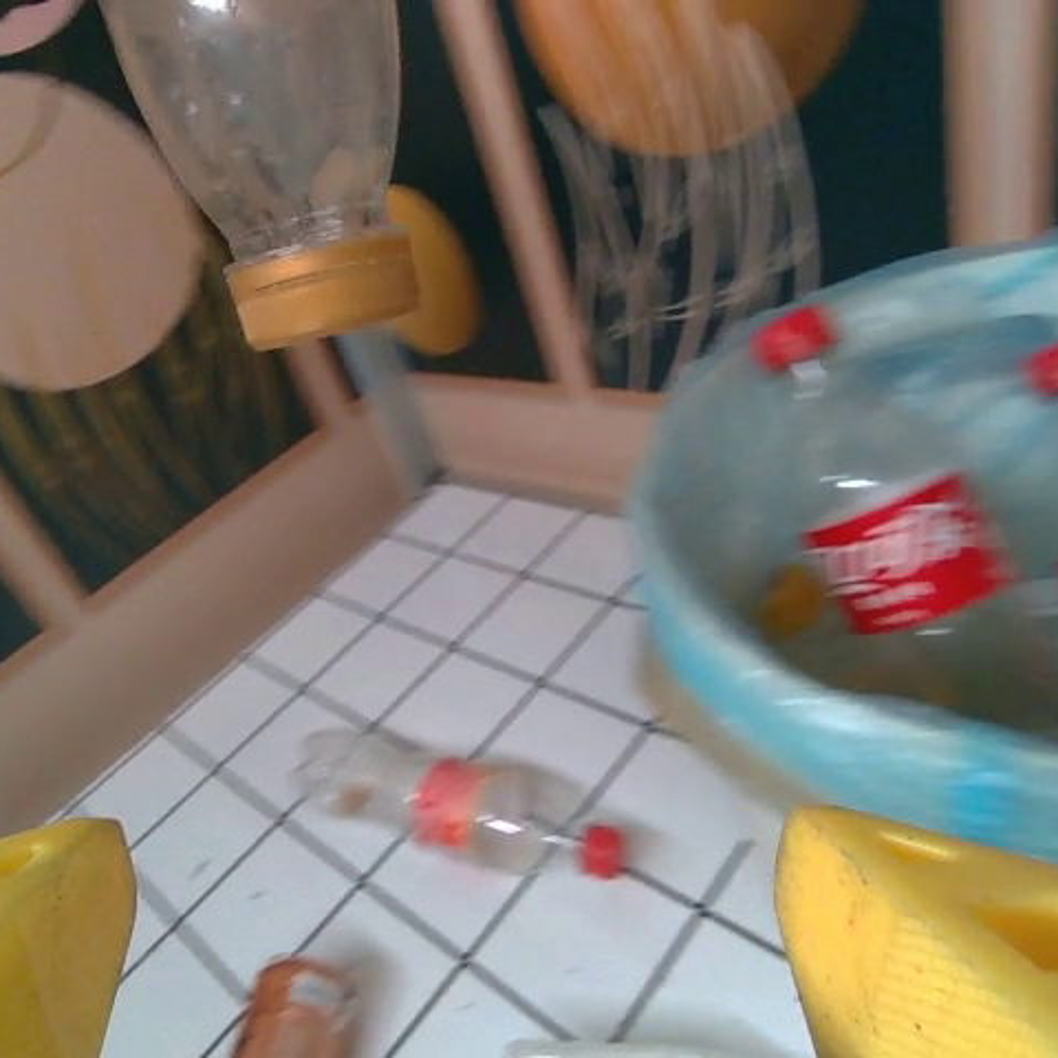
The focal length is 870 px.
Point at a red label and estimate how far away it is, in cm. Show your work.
Pixel: (909, 560)
Opposite edges: (886, 506), (933, 620)
Apparent span = √((933 - 886)² + (620 - 506)²) = 123 px
Real span ≈ 4.6 cm
Distance from the camera = focal length · real span / apparent span = 870 · 4.6 / 123 = 32.5 cm
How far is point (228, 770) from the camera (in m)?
0.724
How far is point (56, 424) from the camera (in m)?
0.771
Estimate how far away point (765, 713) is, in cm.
23.0
